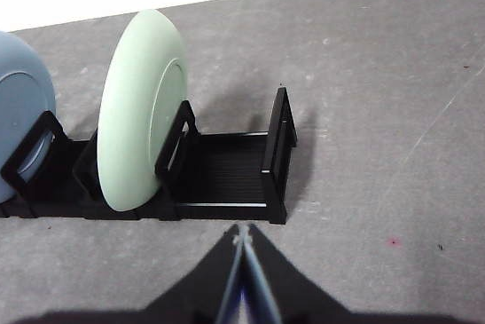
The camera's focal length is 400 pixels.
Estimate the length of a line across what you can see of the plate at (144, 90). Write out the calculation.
Physical size ≈ 18.1 cm
Edges: (111, 208), (166, 17)
Size in the image = √((166 − 111)² + (208 − 17)²) = 199 px
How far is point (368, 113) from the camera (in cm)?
47.1
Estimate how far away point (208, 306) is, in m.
0.080
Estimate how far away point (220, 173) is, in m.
0.457
